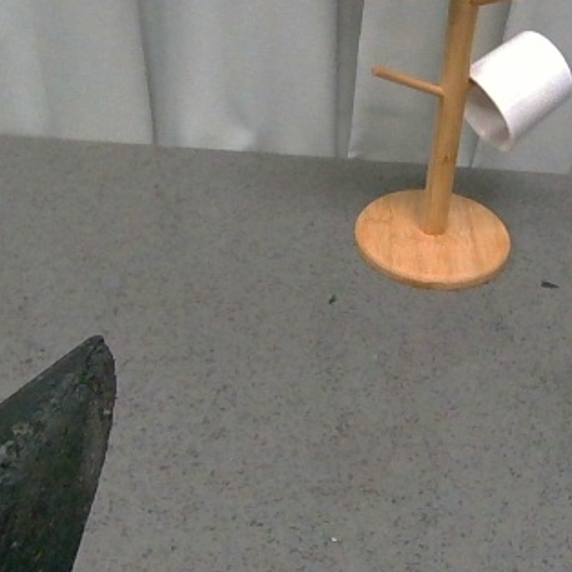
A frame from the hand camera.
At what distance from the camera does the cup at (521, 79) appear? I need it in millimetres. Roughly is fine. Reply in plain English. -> From the lens, the cup at (521, 79) is about 527mm away.
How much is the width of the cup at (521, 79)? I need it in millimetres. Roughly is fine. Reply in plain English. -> Measured across, the cup at (521, 79) comes to 88mm.
